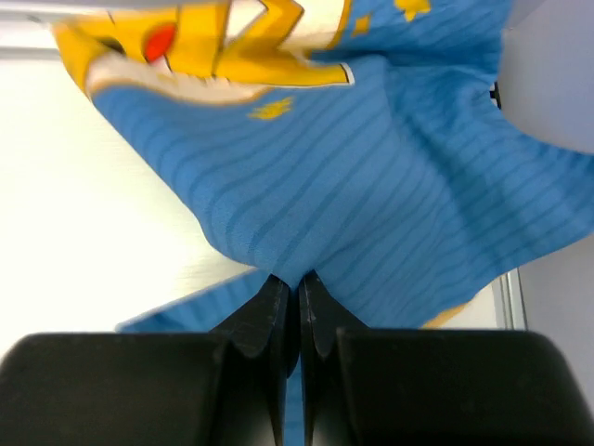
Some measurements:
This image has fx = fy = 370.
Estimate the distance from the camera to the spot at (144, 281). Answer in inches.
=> About 10.1in
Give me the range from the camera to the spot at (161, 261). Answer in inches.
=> About 10.2in
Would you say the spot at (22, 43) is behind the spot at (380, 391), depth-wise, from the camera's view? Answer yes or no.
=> Yes
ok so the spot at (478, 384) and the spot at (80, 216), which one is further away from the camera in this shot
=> The spot at (80, 216)
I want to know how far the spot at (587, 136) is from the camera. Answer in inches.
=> About 10.7in
